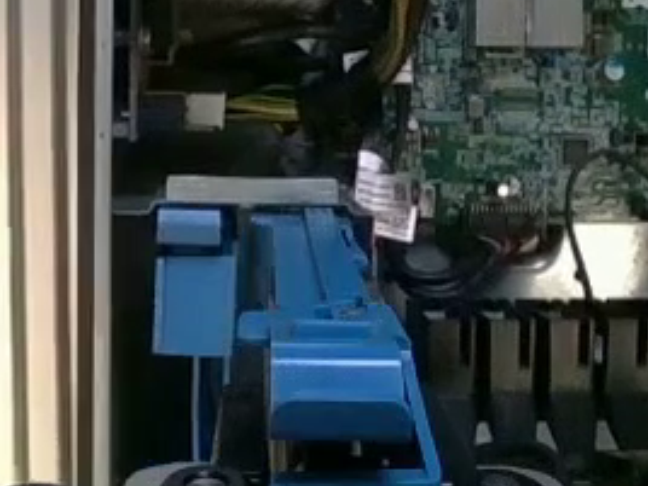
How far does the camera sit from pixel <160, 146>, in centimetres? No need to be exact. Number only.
29
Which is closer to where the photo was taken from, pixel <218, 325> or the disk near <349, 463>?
disk near <349, 463>
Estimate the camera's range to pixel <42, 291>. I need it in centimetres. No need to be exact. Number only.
41
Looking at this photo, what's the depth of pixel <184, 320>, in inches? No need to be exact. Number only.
10
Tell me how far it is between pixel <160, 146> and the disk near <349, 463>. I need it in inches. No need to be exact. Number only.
7
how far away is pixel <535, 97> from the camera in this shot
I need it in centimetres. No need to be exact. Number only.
39
